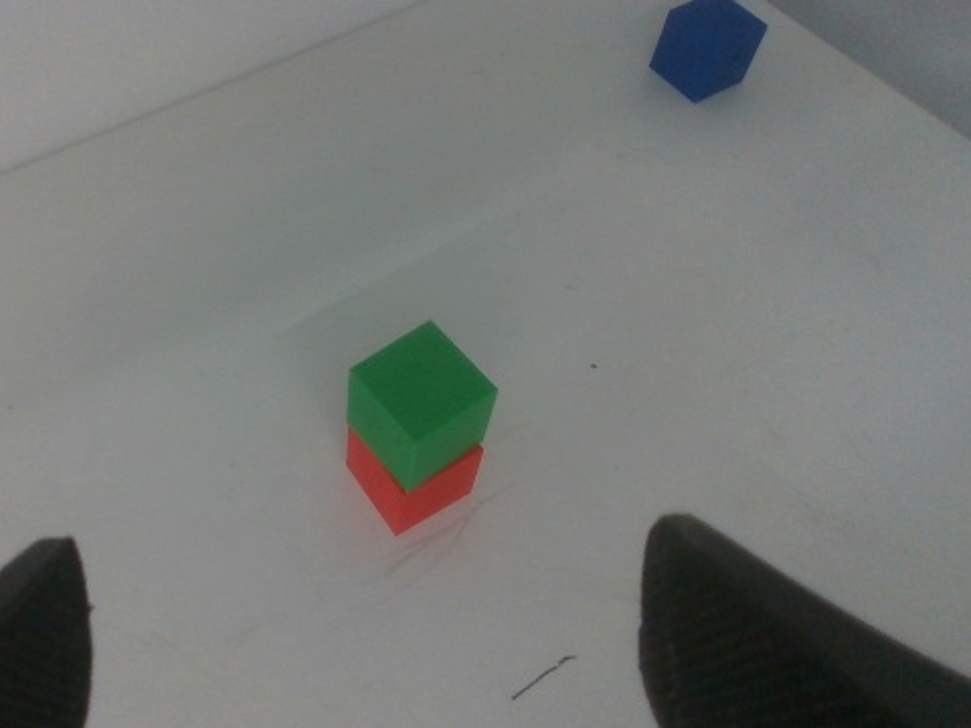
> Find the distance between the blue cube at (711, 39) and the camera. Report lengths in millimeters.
649 mm
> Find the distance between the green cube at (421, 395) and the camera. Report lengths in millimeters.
411 mm
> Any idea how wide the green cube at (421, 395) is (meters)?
0.065 m
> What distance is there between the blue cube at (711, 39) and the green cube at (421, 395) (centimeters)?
40.6 cm
